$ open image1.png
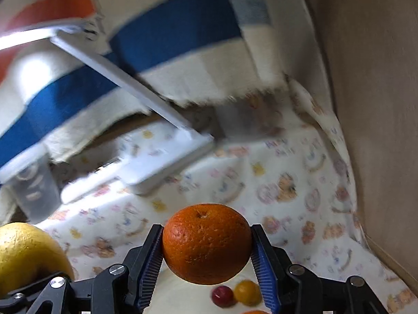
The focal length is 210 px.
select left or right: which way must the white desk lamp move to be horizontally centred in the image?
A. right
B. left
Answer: A. right
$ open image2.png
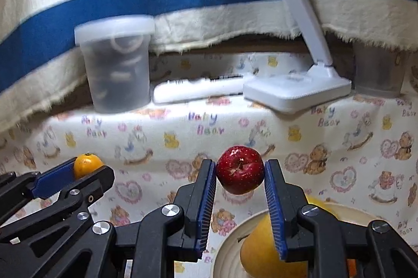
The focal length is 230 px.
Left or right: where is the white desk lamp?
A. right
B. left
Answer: A. right
